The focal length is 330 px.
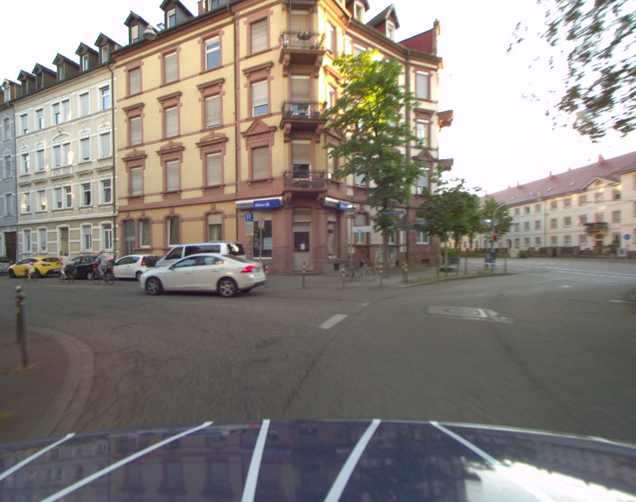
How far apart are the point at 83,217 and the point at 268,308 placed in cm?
2267

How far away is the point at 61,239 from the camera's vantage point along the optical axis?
24.5 meters

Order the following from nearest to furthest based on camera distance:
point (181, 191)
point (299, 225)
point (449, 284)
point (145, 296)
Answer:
point (145, 296) → point (449, 284) → point (299, 225) → point (181, 191)

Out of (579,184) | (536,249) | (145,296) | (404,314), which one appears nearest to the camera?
(404,314)

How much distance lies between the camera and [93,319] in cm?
724

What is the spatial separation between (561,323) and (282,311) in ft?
20.7

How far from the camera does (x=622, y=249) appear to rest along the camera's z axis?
143ft

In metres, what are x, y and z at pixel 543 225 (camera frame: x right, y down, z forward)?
(38.99, -4.49, 65.00)

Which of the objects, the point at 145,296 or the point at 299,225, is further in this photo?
the point at 299,225

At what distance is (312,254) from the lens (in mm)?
18245

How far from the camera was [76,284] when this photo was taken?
1494cm

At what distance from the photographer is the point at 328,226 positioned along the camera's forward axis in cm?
2172

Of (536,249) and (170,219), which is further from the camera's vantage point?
(536,249)

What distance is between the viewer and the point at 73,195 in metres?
23.6

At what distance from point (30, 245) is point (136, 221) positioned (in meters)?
13.7

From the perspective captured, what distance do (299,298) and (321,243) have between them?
7560 millimetres

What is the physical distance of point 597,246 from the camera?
4729cm

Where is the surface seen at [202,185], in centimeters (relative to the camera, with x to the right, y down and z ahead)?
(-738, -416, 1972)

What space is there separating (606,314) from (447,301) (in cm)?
346

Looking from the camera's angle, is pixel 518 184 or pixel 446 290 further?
pixel 518 184

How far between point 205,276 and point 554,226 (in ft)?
223

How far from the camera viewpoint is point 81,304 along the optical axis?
917cm

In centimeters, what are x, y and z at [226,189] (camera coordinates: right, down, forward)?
(-563, -374, 1915)
